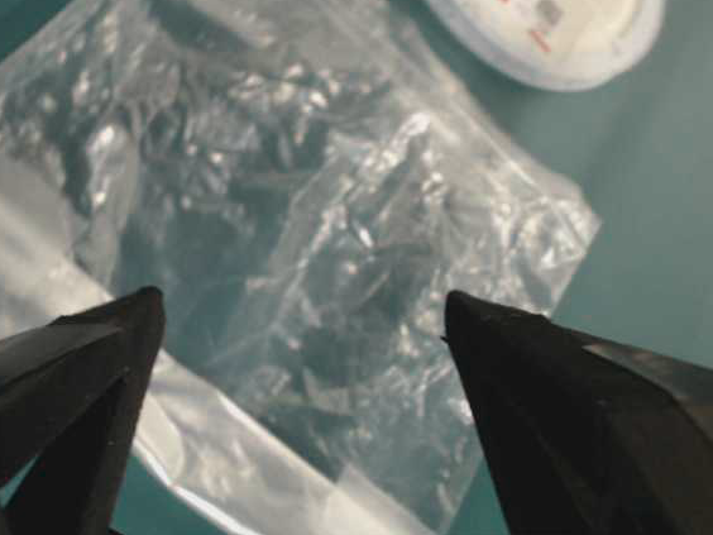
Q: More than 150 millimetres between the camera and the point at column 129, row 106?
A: Yes.
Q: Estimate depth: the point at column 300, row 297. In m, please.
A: 0.289
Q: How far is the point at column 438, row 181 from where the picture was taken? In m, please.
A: 0.333
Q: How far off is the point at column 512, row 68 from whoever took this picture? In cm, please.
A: 36.5
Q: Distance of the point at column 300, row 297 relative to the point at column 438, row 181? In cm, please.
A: 8.4
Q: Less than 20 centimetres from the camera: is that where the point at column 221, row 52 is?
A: No.
